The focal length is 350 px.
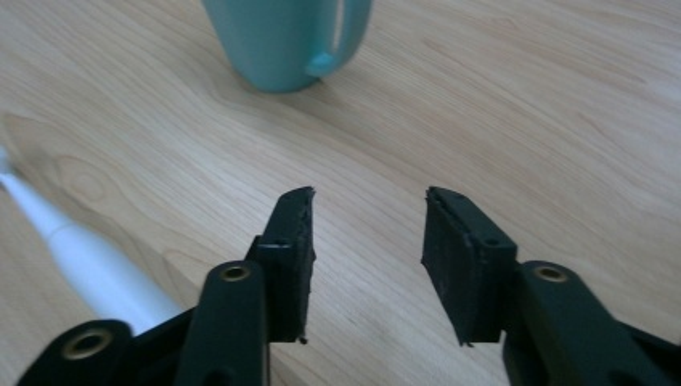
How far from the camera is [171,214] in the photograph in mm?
188

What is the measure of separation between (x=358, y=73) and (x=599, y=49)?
7.09 inches

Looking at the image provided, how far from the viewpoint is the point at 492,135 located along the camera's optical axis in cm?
21.5

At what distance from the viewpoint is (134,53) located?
250 mm

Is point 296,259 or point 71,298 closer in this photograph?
point 296,259

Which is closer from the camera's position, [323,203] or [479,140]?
[323,203]

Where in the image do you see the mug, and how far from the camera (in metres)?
(281,41), 0.191 metres

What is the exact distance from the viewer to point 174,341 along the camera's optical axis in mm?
62

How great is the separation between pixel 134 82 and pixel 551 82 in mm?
285

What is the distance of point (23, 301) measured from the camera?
16.6 cm

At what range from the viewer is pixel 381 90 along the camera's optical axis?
233mm

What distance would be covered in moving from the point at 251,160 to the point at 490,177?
139mm

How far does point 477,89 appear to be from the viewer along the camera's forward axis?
0.23m

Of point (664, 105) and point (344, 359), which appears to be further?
point (664, 105)

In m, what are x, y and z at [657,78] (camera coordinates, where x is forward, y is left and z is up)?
(0.241, -0.220, 0.079)

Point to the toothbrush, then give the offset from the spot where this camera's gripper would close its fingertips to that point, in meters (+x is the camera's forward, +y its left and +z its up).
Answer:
(89, 258), offset (0.051, 0.127, -0.024)

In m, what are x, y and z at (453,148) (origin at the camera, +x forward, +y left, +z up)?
(0.210, -0.068, 0.026)

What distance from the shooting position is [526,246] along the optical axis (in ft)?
0.59
